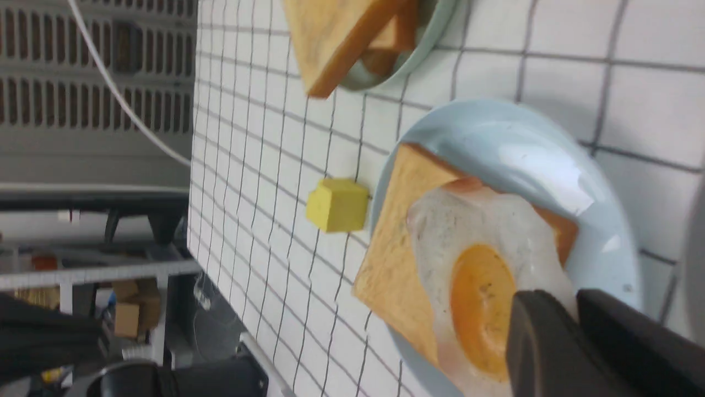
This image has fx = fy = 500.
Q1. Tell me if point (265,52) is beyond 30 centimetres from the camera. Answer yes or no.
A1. Yes

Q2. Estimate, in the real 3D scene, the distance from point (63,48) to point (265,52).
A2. 54.0 centimetres

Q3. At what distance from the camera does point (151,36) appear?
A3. 94.7 centimetres

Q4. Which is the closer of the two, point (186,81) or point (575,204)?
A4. Point (575,204)

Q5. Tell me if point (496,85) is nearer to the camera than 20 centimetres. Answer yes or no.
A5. No

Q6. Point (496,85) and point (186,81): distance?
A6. 87.0 centimetres

